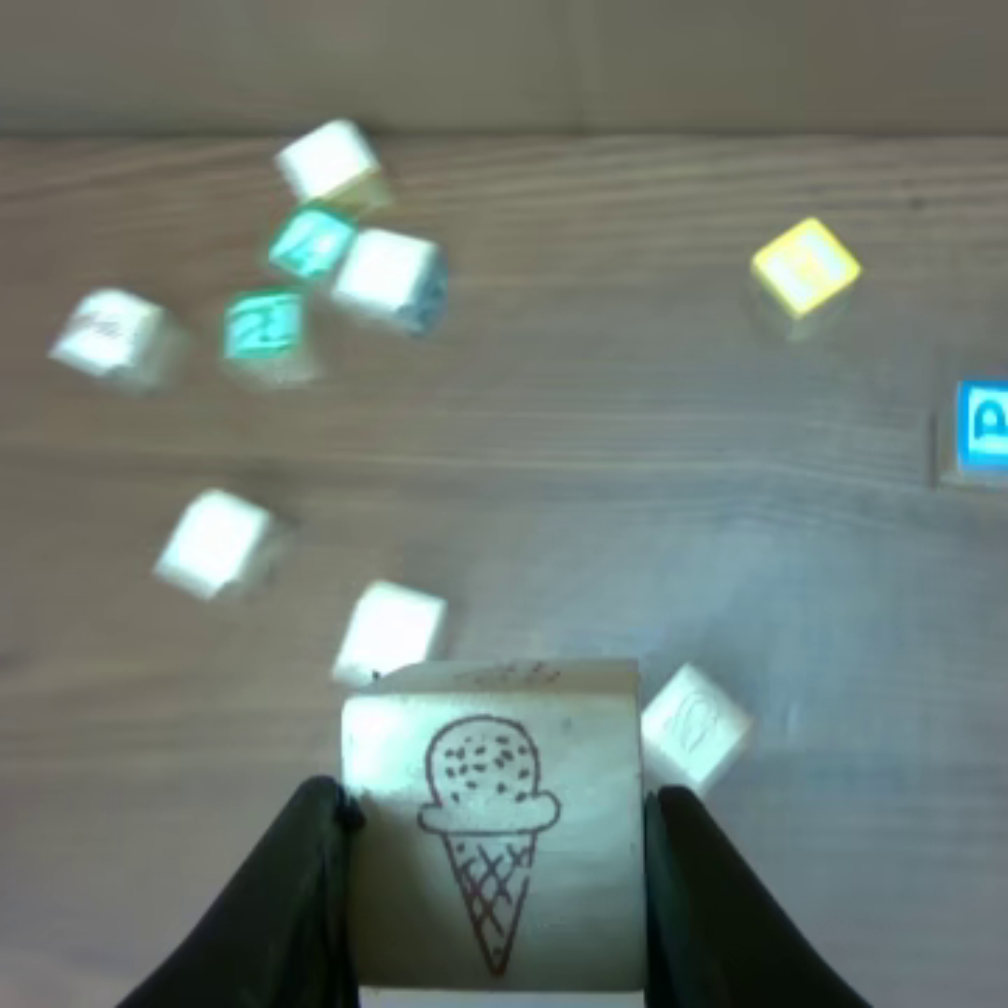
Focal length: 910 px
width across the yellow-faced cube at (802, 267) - 0.034 m
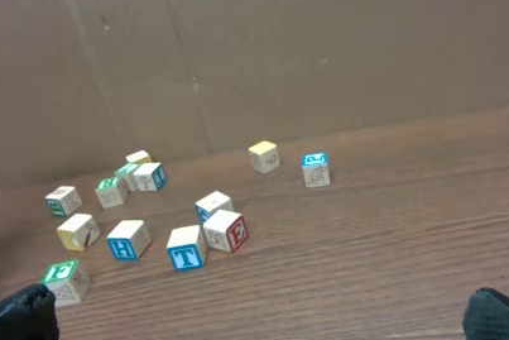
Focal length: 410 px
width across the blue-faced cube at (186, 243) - 0.035 m
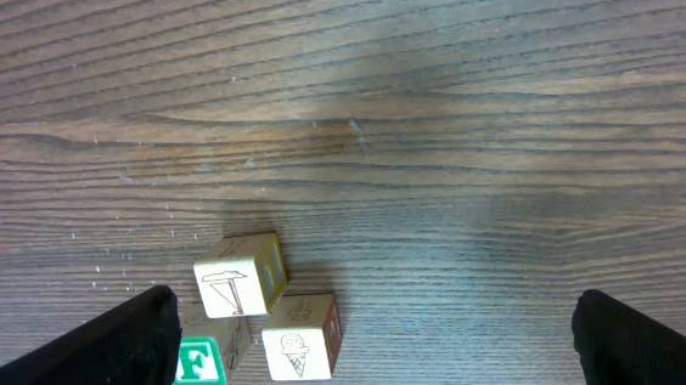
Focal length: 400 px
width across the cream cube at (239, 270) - 0.041 m
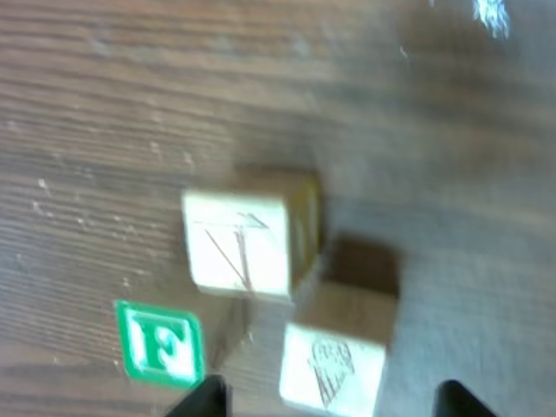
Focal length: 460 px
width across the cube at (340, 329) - 0.030 m
